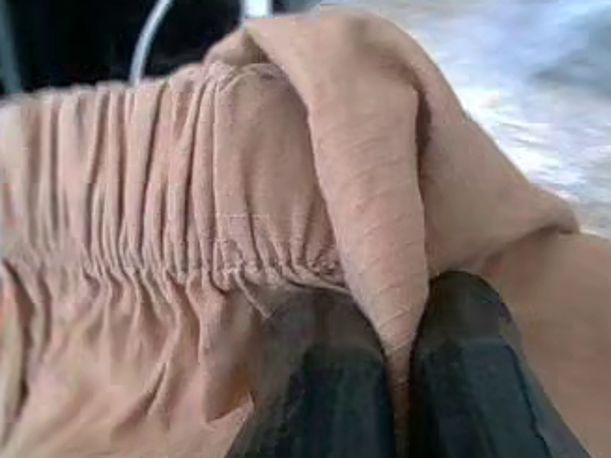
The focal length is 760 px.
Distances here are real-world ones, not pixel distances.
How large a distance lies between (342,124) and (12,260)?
0.073 metres

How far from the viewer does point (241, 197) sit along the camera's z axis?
0.104m

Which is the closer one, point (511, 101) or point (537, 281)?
point (537, 281)

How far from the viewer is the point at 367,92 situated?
0.299ft

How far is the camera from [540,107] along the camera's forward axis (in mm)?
226

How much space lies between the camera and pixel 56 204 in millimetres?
126

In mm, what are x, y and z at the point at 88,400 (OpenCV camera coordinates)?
(-35, 27, 121)

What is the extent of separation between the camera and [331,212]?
0.092m

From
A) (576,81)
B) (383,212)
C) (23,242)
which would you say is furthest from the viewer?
(576,81)

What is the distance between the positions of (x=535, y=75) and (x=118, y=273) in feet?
0.511

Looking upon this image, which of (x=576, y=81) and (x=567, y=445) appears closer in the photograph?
(x=567, y=445)

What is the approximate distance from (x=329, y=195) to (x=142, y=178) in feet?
0.117

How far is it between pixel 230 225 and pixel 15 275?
1.97 inches

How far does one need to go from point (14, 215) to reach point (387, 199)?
0.240 ft

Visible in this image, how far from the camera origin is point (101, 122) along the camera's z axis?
0.119 metres

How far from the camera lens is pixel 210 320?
108 mm

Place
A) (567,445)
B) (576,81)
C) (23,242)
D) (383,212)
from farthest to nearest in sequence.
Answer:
(576,81) > (23,242) > (383,212) > (567,445)

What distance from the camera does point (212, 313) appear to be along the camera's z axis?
0.108 metres

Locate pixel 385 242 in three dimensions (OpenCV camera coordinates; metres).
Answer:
(0.009, 0.001, 0.086)

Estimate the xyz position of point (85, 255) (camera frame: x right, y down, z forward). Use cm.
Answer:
(-3.6, 0.4, 12.4)

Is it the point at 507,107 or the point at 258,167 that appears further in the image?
the point at 507,107

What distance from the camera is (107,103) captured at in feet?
0.392

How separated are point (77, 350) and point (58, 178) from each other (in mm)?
28
